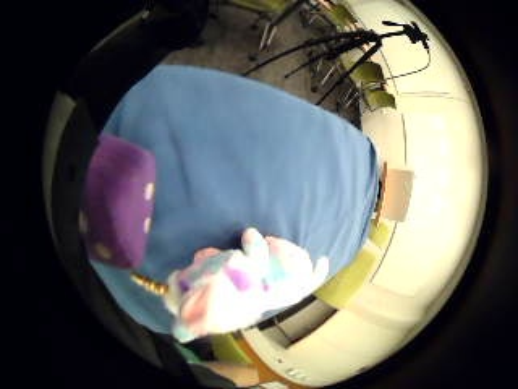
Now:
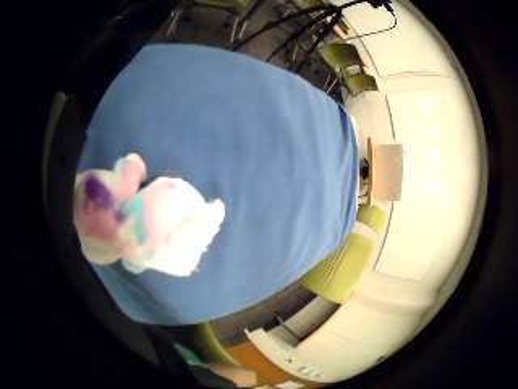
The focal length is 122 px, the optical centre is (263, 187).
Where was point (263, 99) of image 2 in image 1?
[331, 160]
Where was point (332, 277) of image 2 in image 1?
[337, 287]
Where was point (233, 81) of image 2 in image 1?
[316, 144]
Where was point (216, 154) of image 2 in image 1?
[300, 211]
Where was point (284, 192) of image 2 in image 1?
[330, 230]
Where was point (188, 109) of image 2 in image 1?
[287, 175]
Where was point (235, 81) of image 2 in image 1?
[317, 144]
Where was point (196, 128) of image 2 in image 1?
[291, 192]
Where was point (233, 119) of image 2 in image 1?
[313, 181]
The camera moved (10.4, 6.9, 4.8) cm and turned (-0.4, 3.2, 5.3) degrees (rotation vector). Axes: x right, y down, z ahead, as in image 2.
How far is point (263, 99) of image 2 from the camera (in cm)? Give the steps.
Same point in image 1: (331, 160)
Lens distortion: too large to triangulate
Depth ≈ 15.4 cm
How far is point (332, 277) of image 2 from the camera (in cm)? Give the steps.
Same point in image 1: (337, 287)
Lens distortion: too large to triangulate
Depth ≈ 59.7 cm
